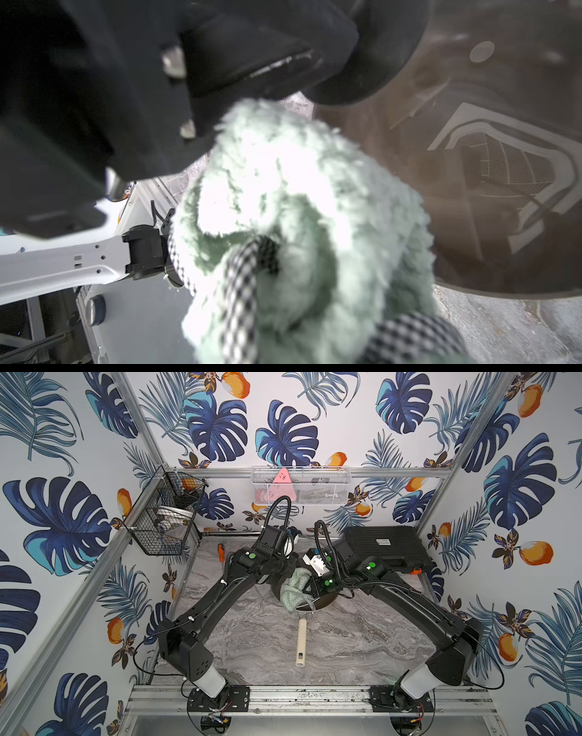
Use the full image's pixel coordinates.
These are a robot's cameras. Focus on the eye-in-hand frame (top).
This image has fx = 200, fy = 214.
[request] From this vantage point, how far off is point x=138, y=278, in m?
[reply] I'd say 0.365 meters.
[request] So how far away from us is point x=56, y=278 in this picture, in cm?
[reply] The camera is 27.4 centimeters from point x=56, y=278.
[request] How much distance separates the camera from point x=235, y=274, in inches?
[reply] Close to 2.5 inches.
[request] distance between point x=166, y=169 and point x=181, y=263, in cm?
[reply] 3.6 centimeters or so.
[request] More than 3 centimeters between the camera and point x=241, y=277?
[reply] yep
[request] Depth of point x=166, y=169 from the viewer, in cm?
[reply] About 7.1 centimeters.
